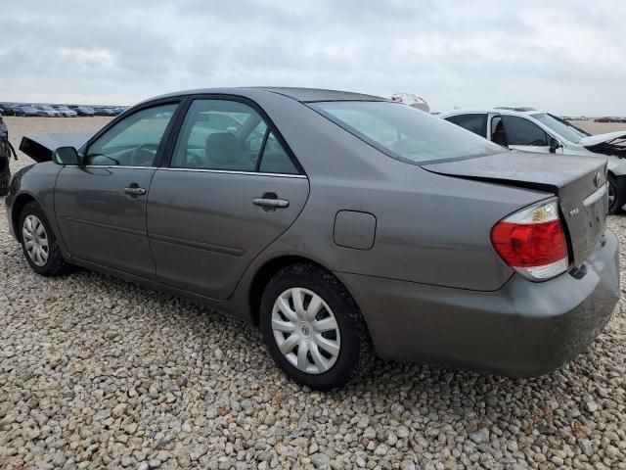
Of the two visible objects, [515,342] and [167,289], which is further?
[167,289]

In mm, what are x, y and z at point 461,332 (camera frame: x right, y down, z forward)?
(608, 399, 2131)

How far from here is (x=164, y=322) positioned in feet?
11.6

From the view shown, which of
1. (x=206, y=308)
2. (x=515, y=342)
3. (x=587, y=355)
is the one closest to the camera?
(x=515, y=342)

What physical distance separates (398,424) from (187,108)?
7.26ft

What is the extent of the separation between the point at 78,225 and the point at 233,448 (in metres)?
2.27

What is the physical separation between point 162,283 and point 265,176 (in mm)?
1110

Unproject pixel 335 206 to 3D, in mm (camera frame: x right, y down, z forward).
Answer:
(105, -131, 2361)

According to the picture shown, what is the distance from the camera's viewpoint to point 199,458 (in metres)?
2.23

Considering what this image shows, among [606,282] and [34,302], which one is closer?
[606,282]

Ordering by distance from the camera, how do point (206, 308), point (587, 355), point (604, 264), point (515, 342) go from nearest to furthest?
point (515, 342) → point (604, 264) → point (587, 355) → point (206, 308)

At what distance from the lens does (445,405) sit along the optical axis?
8.46ft

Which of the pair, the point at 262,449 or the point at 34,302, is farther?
the point at 34,302

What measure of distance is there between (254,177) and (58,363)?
1579mm

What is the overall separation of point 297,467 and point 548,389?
1.40m

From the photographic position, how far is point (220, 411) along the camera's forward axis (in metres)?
2.55

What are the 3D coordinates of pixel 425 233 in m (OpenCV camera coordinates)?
(0.46, -0.01, 2.13)

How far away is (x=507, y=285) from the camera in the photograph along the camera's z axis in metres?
2.01

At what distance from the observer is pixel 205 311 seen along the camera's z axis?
12.1ft

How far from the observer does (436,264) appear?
6.94 feet

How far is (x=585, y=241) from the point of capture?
227 centimetres

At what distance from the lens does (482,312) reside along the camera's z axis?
6.72 ft

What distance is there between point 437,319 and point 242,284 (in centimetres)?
111
